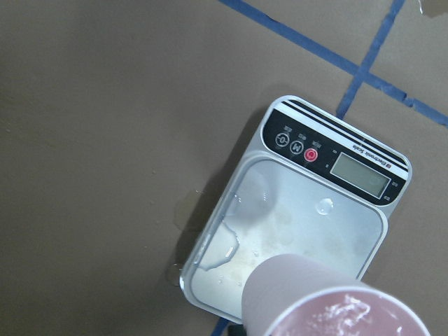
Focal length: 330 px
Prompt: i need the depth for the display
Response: Its depth is about 293 millimeters.

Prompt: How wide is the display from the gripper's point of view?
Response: About 21 millimeters.

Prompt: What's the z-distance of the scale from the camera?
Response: 283 millimeters.

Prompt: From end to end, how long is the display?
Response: About 52 millimeters.

